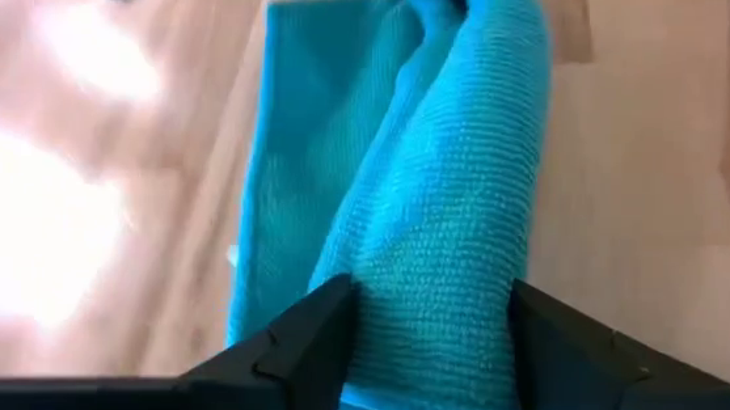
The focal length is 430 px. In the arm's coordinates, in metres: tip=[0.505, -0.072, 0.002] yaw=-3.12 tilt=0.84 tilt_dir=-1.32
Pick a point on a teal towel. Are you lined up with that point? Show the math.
Teal towel: pixel (443, 207)
Spot straight below the gripper: (433, 298)
Gap right in the picture ~ 0.006 m
Gap up in the picture ~ 0.018 m
Picture right, in the arm's axes = (cos(yaw), sin(yaw)) = (cos(-3.12), sin(-3.12)) = (-1.000, -0.022)
Picture up, in the arm's axes = (-sin(yaw), cos(yaw)) = (0.022, -1.000)
Move = gap right * picture right + gap up * picture up = 0.006 * (-1.000, -0.022) + 0.018 * (0.022, -1.000) = (-0.006, -0.018) m
New position = tip + move = (0.505, -0.072) + (-0.006, -0.018) = (0.499, -0.090) m
Length of the move = sqrt((-0.006)**2 + (-0.018)**2) = 0.019 m
Lined up (within 0.02 m)? 0.019 < 0.02, so yes
